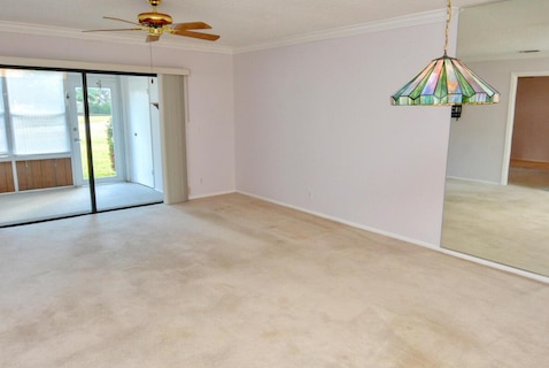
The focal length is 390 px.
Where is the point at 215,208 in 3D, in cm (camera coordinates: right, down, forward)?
(-88, 37, 576)

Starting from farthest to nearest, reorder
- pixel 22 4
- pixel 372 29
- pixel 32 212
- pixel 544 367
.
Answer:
1. pixel 32 212
2. pixel 372 29
3. pixel 22 4
4. pixel 544 367

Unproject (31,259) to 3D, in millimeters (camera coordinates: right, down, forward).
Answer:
(-2370, 734, 3806)

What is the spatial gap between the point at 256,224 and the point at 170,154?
6.41ft

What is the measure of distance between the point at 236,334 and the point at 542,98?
330 cm

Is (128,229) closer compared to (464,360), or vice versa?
(464,360)

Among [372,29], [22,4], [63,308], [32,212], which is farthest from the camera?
[32,212]

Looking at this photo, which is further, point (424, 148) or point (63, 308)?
point (424, 148)

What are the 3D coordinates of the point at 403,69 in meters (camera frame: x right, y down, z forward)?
(1.39, -1.23, 4.16)

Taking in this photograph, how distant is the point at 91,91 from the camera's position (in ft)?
23.1

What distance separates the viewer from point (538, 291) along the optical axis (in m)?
3.18

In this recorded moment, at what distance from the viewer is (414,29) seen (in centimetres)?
403

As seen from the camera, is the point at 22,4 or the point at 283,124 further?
the point at 283,124

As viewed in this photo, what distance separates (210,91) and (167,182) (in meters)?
1.64

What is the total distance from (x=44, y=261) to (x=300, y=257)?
248 centimetres

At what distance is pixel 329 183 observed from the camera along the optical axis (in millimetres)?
5199

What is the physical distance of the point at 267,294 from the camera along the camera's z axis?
3101 millimetres

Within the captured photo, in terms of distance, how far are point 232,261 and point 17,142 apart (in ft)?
16.6

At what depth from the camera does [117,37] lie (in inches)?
206

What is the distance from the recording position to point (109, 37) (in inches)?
203

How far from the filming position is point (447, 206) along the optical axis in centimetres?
402

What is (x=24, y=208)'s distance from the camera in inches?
223

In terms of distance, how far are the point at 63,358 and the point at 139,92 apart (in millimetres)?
5497
